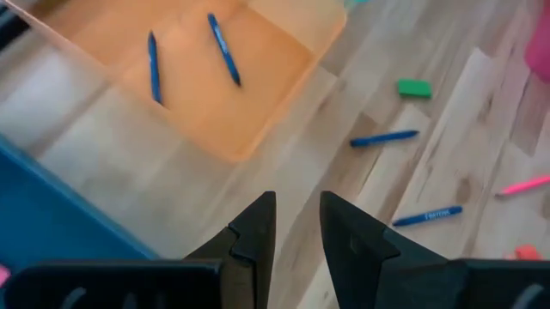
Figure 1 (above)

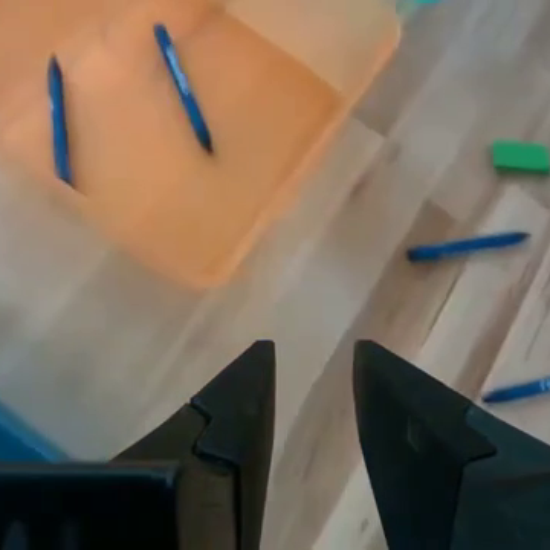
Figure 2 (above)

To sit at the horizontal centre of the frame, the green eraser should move left.
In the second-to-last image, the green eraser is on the right.
